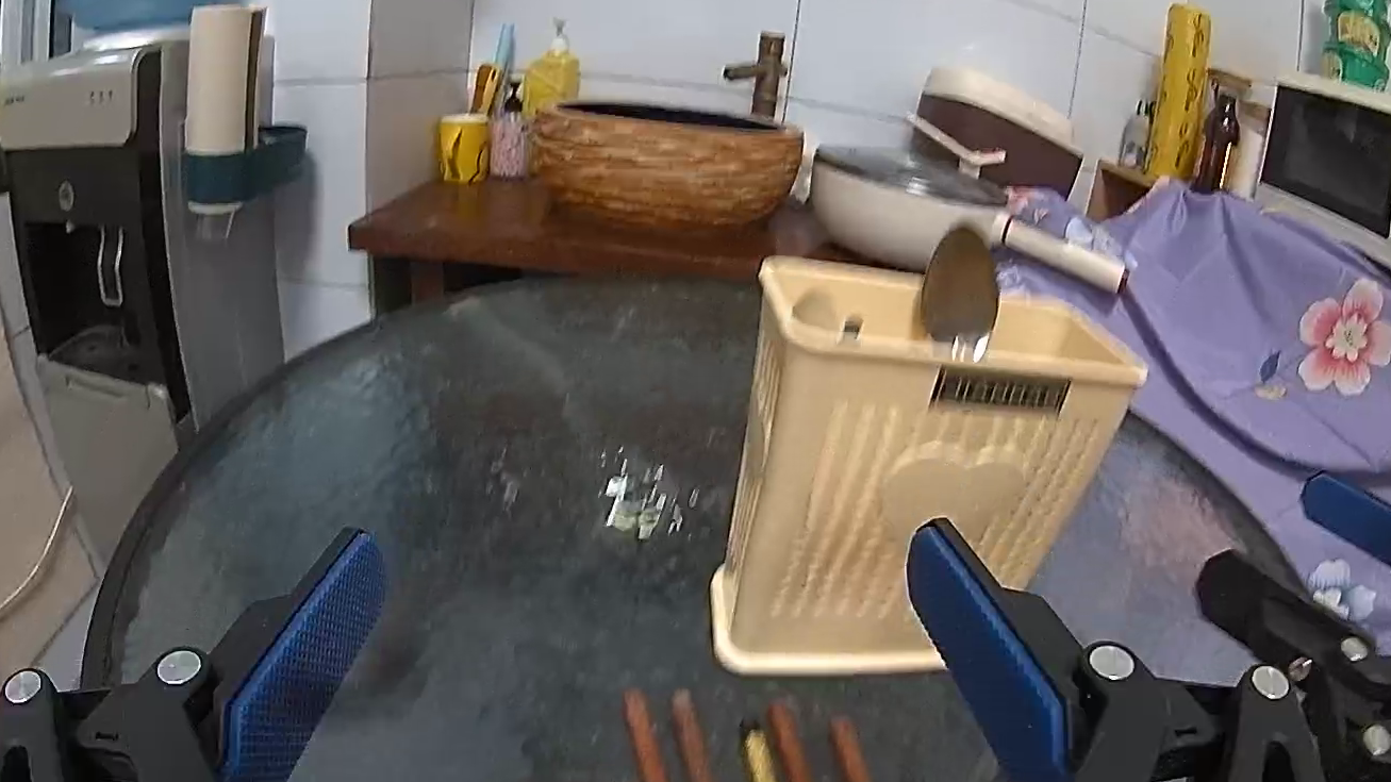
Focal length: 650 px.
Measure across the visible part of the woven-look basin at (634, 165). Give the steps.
Physical size ~ 35.0 cm
Edges: (533, 154), (793, 182)
Size in pixels = sqrt((793 - 533)**2 + (182 - 154)**2) = 262 px
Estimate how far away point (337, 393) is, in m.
0.410
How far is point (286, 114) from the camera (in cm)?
77.3
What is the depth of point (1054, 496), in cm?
20.6
